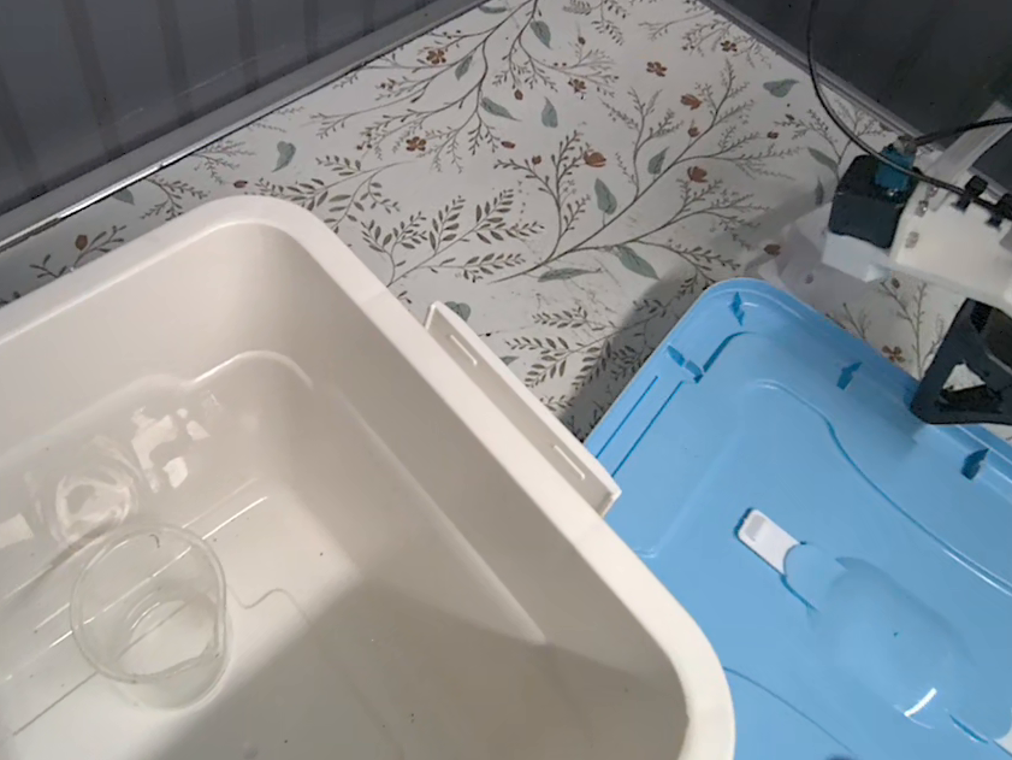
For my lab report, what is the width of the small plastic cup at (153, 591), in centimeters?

7.0 centimetres

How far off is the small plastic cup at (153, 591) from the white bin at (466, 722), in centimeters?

15.6 centimetres

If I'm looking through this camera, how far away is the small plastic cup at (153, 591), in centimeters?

38.4 centimetres

